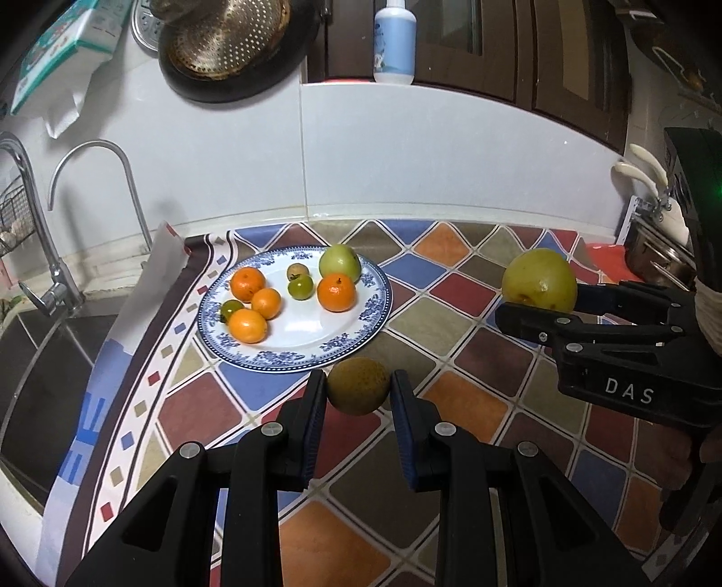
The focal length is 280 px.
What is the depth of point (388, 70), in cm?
27.9
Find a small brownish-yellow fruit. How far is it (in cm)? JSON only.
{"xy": [358, 385], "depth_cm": 10.7}
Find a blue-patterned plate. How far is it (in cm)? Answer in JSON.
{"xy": [361, 339], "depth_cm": 24.8}
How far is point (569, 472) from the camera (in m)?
0.143
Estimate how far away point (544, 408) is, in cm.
19.4
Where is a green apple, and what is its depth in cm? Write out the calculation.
Pixel: (340, 262)
Opposite edges: (320, 258), (361, 266)
Span in pixels = sqrt((361 - 320)^2 + (266 - 258)^2) = 42 px
Actual span ≈ 4.7 cm
Depth = focal length * actual span / span in pixels = 280 * 4.7 / 42 = 31.3 cm
